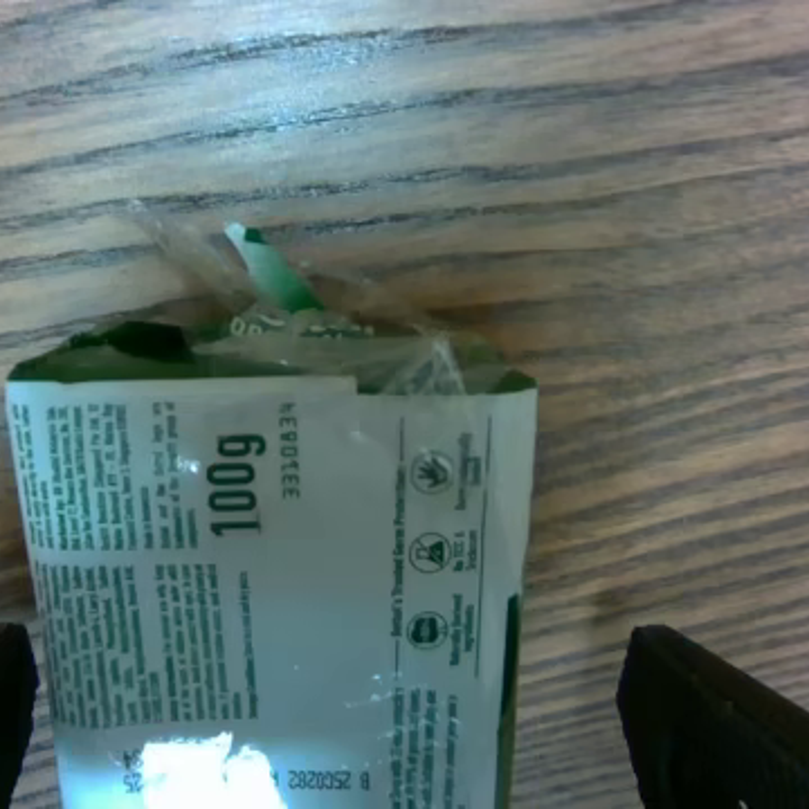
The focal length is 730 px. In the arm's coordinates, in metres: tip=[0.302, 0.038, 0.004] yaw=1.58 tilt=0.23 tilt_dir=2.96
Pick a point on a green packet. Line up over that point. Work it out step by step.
Green packet: at (275, 457)
Going straight down, the gripper lands at: (315, 669)
Error right in the image ≈ -0.005 m
Error up in the image ≈ 0.034 m
Image right, in the arm's axes = (cos(yaw), sin(yaw)) = (cos(1.58), sin(1.58)) = (-0.009, 1.000)
Image up, in the arm's axes = (-sin(yaw), cos(yaw)) = (-1.000, -0.009)
Move = error right × image right + error up × image up = -0.005 × (-0.009, 1.000) + 0.034 × (-1.000, -0.009) = (-0.034, -0.005) m
New position = tip + move = (0.302, 0.038) + (-0.034, -0.005) = (0.268, 0.033) m
Distance to move = √((-0.034)² + (-0.005)²) = 0.034 m
Lined up before moving (within 0.02 m)? 0.034 ≥ 0.02, so no
